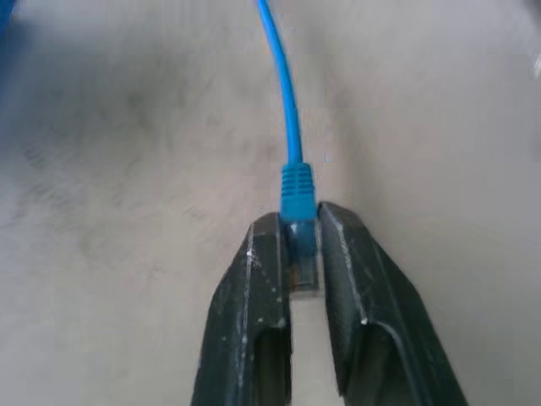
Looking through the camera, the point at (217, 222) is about 12.0 cm away.
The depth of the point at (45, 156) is 12.4 cm.
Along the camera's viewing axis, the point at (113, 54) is 14.8 cm out.
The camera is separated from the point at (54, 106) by 13.4 cm.
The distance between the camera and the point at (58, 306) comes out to 10.3 cm.
